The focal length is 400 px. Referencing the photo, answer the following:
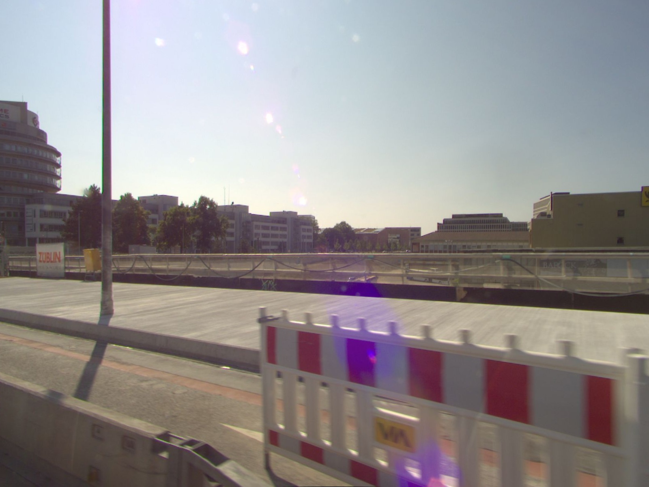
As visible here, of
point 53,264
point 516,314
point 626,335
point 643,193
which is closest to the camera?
point 626,335

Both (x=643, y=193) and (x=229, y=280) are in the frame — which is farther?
(x=643, y=193)

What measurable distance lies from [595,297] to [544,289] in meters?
0.95

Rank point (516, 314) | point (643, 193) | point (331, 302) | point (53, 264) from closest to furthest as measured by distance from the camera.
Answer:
1. point (516, 314)
2. point (331, 302)
3. point (53, 264)
4. point (643, 193)

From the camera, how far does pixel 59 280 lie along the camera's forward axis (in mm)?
18211

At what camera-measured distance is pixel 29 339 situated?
754cm

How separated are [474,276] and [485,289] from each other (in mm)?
390

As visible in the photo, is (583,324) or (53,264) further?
(53,264)

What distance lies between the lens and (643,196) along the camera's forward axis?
237 feet

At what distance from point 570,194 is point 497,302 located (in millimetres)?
82101

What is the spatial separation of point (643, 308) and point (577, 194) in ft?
270

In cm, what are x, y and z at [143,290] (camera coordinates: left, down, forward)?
(595, 151, 1316)

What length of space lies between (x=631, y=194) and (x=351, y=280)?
276 ft

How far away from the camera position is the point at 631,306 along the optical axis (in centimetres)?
796

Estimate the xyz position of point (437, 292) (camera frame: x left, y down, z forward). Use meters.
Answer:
(-2.88, 1.22, 10.16)

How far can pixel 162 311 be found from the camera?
350 inches

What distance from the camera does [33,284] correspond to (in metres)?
16.6

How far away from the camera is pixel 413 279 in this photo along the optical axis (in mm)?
10487

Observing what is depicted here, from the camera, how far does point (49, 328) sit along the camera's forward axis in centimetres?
875

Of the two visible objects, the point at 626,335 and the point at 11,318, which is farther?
the point at 11,318

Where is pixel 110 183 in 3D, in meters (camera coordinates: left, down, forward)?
(4.66, -1.26, 8.76)

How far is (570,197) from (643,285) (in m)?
82.1

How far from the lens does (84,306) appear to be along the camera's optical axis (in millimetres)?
9918
